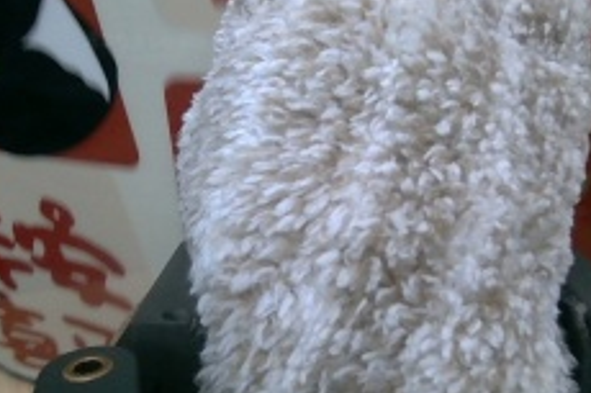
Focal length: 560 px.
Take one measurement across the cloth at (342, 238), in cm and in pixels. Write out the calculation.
Real span ≈ 5.3 cm
Edges: (186, 238), (571, 238)
Span in pixels = 571 - 186 = 385 px
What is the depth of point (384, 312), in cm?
6.8
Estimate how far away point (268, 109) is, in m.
0.08
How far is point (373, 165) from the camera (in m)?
0.07
